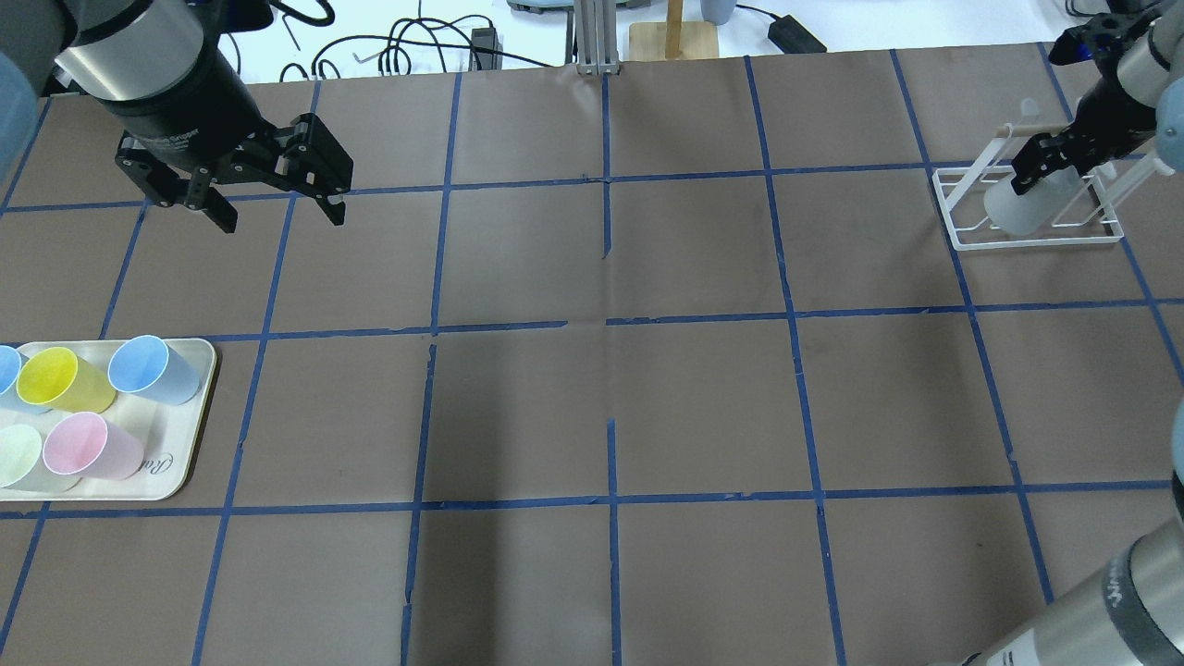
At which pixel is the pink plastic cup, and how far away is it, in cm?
(84, 445), 81.0 cm
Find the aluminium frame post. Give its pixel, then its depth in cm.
(596, 20), 97.2 cm
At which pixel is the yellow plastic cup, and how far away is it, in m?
(53, 376), 0.843 m
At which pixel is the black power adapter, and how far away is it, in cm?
(787, 33), 116.4 cm
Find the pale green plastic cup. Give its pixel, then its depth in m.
(21, 459), 0.801 m
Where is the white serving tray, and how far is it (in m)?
(168, 437), 0.843 m
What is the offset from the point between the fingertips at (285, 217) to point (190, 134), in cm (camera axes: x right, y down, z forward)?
1.0, -2.6, -14.3
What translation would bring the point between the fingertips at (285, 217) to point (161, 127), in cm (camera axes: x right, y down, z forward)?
0.0, -2.7, -15.4
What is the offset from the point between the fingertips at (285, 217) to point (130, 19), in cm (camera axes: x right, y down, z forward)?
1.9, -6.5, -20.6
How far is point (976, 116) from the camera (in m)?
0.992
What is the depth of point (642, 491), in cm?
78.8
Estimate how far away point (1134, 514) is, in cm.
74.4
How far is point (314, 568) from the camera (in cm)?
76.9
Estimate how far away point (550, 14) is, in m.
1.228
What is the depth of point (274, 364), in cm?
88.3
